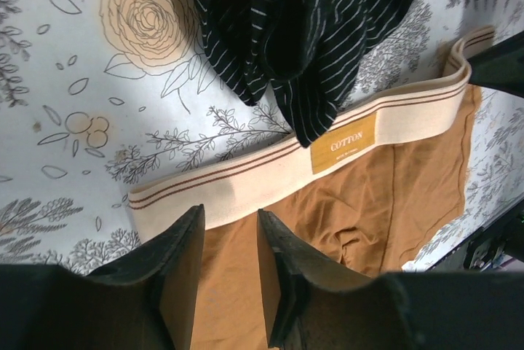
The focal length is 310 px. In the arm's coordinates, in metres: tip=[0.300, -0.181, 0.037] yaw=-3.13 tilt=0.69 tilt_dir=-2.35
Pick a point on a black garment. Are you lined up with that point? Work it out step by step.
Black garment: pixel (292, 44)
Going straight down, the gripper lands at: (213, 202)
Gap right in the image ≈ 0.017 m
Gap up in the image ≈ 0.076 m
Image right, in the arm's axes = (cos(yaw), sin(yaw)) = (cos(-3.13), sin(-3.13)) = (-1.000, -0.012)
Image up, in the arm's axes = (-sin(yaw), cos(yaw)) = (0.012, -1.000)
Move = gap right * image right + gap up * image up = 0.017 * (-1.000, -0.012) + 0.076 * (0.012, -1.000) = (-0.016, -0.076) m
Target = tip + move = (0.300, -0.181) + (-0.016, -0.076) = (0.284, -0.257) m
Length of the move = sqrt((-0.016)^2 + (-0.076)^2) = 0.078 m
Lined up (within 0.02 m)? 0.078 >= 0.02, so no
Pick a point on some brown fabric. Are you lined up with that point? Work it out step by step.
Brown fabric: pixel (367, 214)
Going straight down, the gripper lands at: (213, 202)
Gap right in the image ≈ 0.145 m
Gap up in the image ≈ -0.053 m
Image right, in the arm's axes = (cos(yaw), sin(yaw)) = (cos(-3.13), sin(-3.13)) = (-1.000, -0.012)
Image up, in the arm's axes = (-sin(yaw), cos(yaw)) = (0.012, -1.000)
Move = gap right * image right + gap up * image up = 0.145 * (-1.000, -0.012) + (-0.053) * (0.012, -1.000) = (-0.146, 0.051) m
Target = tip + move = (0.300, -0.181) + (-0.146, 0.051) = (0.154, -0.130) m
Length of the move = sqrt((-0.146)^2 + 0.051^2) = 0.155 m
Lined up (within 0.02 m)? 0.155 >= 0.02, so no
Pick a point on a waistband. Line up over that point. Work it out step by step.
Waistband: pixel (407, 113)
Going straight down, the gripper lands at: (213, 202)
Gap right in the image ≈ 0.145 m
Gap up in the image ≈ 0.033 m
Image right, in the arm's axes = (cos(yaw), sin(yaw)) = (cos(-3.13), sin(-3.13)) = (-1.000, -0.012)
Image up, in the arm's axes = (-sin(yaw), cos(yaw)) = (0.012, -1.000)
Move = gap right * image right + gap up * image up = 0.145 * (-1.000, -0.012) + 0.033 * (0.012, -1.000) = (-0.145, -0.035) m
Target = tip + move = (0.300, -0.181) + (-0.145, -0.035) = (0.155, -0.216) m
Length of the move = sqrt((-0.145)^2 + (-0.035)^2) = 0.149 m
Lined up already (within 0.02 m)? 0.149 >= 0.02, so no
